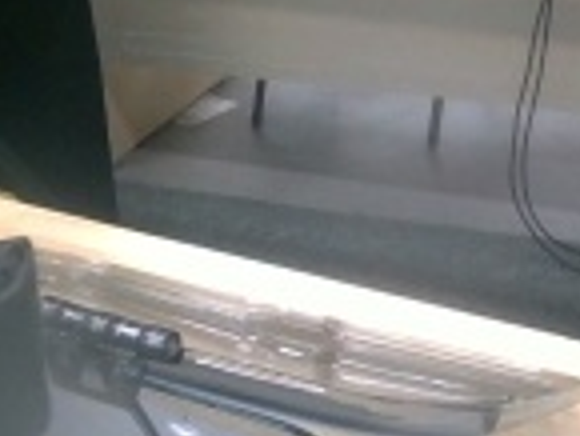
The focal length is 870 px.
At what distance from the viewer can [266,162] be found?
1.86 m

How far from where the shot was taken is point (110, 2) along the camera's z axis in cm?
166.7

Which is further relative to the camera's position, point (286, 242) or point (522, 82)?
point (286, 242)

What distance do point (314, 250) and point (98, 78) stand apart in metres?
0.49

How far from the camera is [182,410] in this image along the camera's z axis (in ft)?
0.51

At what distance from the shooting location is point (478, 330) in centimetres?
32.9

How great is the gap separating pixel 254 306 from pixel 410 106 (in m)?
1.67

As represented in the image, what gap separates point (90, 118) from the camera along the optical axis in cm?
136.5

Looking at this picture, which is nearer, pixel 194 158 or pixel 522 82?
pixel 522 82

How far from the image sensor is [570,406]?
285mm

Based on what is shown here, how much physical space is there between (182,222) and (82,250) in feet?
4.26

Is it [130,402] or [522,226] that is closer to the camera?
[130,402]

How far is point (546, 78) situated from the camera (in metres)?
1.32

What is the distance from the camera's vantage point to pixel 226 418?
15.3cm

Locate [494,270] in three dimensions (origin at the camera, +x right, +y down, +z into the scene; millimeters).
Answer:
(343, 87, 1433)

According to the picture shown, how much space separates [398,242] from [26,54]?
2.248 ft

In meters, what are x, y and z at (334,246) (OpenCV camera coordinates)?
(0.082, 0.050, 1.560)

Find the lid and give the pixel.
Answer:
(318,346)
